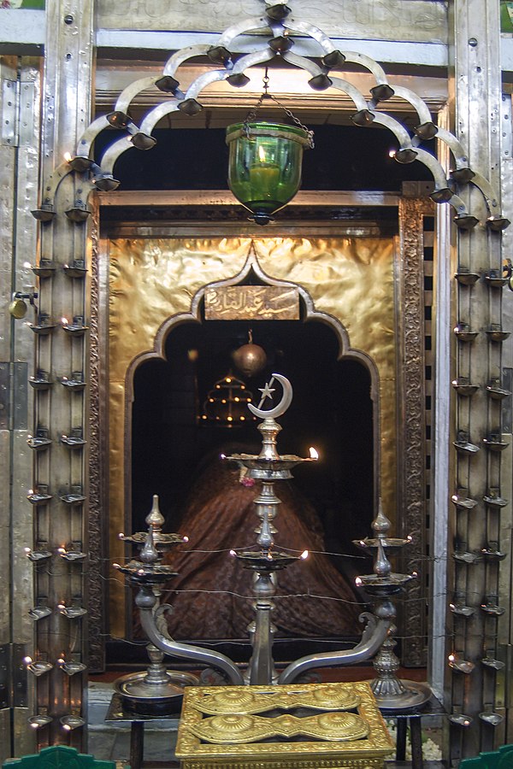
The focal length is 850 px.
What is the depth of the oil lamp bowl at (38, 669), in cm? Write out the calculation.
Endpoints: (27, 669), (52, 668)
Actual size ≈ 11.8 cm
Apparent size = sqrt((52 - 27)^2 + (669 - 668)^2) = 25 px
Depth = focal length * actual size / apparent size = 850 * 11.8 / 25 = 401.2 cm
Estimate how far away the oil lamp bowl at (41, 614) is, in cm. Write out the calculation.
Endpoints: (29, 616), (51, 609)
Actual size ≈ 10.5 cm
Apparent size = sqrt((51 - 29)^2 + (616 - 609)^2) = 23 px
Depth = focal length * actual size / apparent size = 850 * 10.5 / 23 = 388.0 cm
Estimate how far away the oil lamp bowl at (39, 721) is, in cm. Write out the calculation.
Endpoints: (29, 725), (52, 718)
Actual size ≈ 10.7 cm
Apparent size = sqrt((52 - 29)^2 + (725 - 718)^2) = 24 px
Depth = focal length * actual size / apparent size = 850 * 10.7 / 24 = 379.0 cm
